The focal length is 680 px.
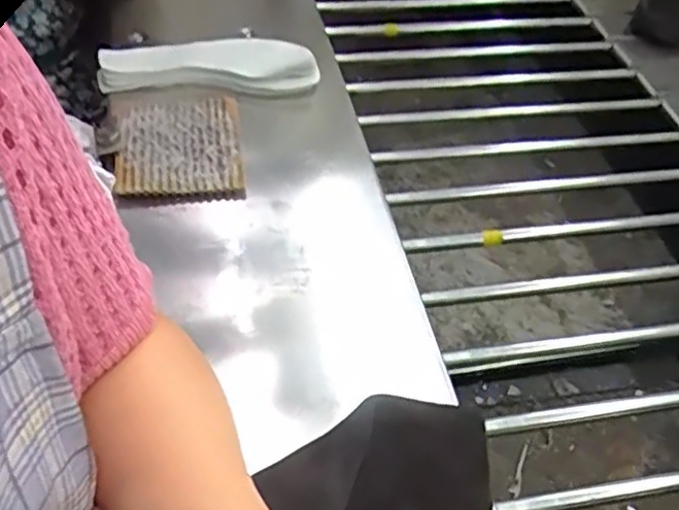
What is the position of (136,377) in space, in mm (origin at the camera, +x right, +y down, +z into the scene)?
(-105, 63, 349)

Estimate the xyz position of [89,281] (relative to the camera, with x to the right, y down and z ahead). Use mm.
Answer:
(-113, 12, 305)

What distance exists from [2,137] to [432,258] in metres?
0.667

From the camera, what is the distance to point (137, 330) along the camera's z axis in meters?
0.358

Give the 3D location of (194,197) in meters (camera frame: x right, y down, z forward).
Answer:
(-0.126, -0.050, 0.586)

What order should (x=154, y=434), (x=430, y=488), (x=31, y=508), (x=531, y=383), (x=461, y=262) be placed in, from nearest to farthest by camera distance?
(x=31, y=508), (x=154, y=434), (x=430, y=488), (x=531, y=383), (x=461, y=262)

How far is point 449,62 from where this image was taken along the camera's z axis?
2.960 ft

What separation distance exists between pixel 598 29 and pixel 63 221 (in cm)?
82.3

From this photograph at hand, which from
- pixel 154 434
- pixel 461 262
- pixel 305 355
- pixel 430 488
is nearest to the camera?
pixel 154 434

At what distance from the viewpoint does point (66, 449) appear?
275mm

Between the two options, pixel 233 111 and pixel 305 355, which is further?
pixel 305 355

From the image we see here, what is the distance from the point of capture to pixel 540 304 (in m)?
0.844

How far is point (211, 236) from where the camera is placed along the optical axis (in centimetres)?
108.3

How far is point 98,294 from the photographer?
0.316 meters

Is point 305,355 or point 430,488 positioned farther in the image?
point 305,355

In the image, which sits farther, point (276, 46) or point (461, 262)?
point (461, 262)

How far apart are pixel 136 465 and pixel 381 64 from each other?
72.6 centimetres

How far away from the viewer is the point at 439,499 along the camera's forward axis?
41.6cm

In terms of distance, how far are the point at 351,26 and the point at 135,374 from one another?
0.679 meters

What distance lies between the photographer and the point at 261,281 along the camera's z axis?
1094mm

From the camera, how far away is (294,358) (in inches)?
42.76

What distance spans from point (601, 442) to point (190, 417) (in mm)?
559

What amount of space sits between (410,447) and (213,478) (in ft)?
0.526
